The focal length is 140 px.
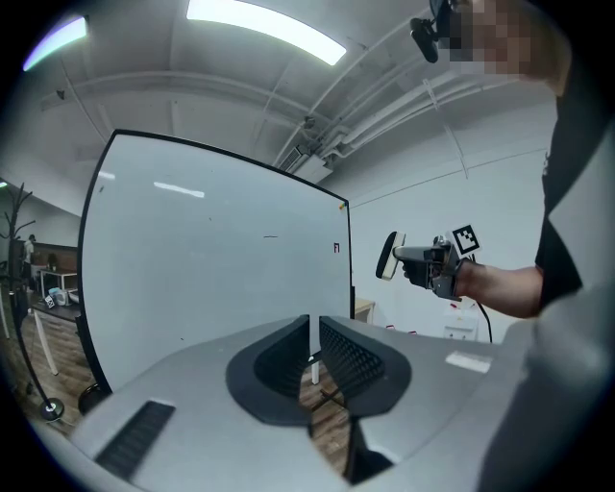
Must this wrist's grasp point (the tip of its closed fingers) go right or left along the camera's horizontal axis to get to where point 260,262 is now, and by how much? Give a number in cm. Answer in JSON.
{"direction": "left", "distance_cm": 18.7}

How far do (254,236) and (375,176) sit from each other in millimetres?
2163

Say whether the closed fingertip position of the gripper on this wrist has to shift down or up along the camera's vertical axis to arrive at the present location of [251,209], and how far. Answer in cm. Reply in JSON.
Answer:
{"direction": "up", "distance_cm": 18.8}

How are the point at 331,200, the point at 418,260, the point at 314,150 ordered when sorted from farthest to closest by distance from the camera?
1. the point at 314,150
2. the point at 331,200
3. the point at 418,260

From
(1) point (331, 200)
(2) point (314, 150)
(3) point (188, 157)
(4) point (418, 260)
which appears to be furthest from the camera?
(2) point (314, 150)

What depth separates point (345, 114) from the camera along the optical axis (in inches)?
65.23

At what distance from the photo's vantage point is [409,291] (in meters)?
1.41

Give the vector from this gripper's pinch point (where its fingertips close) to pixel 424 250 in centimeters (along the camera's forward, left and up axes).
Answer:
(13.9, -22.4, 4.3)

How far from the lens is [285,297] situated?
1.881 ft

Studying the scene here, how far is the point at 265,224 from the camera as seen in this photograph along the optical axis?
1.796 ft

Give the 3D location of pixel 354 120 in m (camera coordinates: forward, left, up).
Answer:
(1.894, -0.731, 2.046)

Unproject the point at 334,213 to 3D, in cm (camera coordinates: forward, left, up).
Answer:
(84.7, -15.1, 18.7)

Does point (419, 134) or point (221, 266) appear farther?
point (419, 134)

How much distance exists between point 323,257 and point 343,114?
7.208 feet

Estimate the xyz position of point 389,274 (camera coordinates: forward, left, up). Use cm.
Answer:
(29.1, -17.5, -6.4)

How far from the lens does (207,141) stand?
2.16m

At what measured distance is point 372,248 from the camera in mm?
1922

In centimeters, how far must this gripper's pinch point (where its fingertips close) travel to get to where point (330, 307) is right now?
70.9

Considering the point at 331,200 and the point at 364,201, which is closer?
the point at 331,200

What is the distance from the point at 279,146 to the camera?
258.4 centimetres

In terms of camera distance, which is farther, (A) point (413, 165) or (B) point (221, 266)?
(A) point (413, 165)

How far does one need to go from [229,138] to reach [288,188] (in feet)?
9.17

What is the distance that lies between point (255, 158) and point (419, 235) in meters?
3.41

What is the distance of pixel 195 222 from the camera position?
37.9 centimetres

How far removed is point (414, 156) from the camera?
4.930 feet

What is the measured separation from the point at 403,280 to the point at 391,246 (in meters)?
1.56

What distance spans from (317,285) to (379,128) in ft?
6.39
